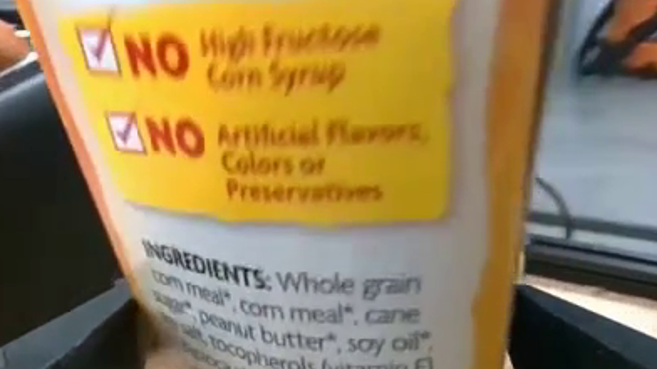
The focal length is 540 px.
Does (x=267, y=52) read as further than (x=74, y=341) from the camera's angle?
No

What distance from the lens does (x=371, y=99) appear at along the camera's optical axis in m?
0.056

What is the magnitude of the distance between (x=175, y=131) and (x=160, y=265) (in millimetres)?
23

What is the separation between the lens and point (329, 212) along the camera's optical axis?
0.062 meters

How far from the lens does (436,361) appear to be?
7.4 cm

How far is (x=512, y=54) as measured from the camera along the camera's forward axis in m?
0.056

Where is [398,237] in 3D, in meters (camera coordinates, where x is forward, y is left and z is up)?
(0.064, -0.008, -0.006)

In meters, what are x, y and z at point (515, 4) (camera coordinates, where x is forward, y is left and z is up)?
(0.053, -0.017, 0.017)

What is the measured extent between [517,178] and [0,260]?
206 millimetres

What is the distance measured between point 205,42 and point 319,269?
0.096ft

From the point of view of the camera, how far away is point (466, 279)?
0.069 metres

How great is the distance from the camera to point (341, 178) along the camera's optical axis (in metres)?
0.060

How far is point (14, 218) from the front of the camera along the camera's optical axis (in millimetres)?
203

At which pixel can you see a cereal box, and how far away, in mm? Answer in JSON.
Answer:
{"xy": [287, 195], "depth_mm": 62}

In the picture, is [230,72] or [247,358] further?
[247,358]

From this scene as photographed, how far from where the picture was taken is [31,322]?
0.713ft

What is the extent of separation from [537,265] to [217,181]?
349mm
